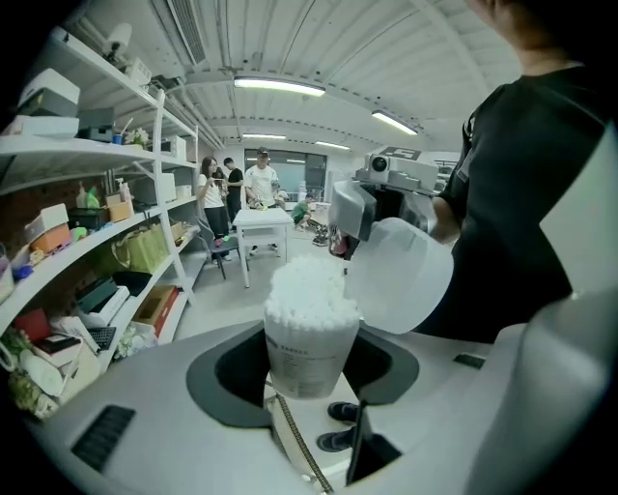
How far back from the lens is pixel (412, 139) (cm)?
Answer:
I'd estimate 305 cm.
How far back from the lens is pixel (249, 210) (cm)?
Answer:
I'd estimate 185 cm.
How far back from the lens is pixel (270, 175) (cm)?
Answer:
I'd estimate 199 cm.
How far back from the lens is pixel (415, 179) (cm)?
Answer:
I'd estimate 13 cm.
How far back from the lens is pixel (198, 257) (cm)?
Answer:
I'd estimate 179 cm.
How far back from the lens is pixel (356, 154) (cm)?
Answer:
I'd estimate 526 cm.
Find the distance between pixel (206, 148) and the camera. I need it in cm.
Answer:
Depth: 325 cm.
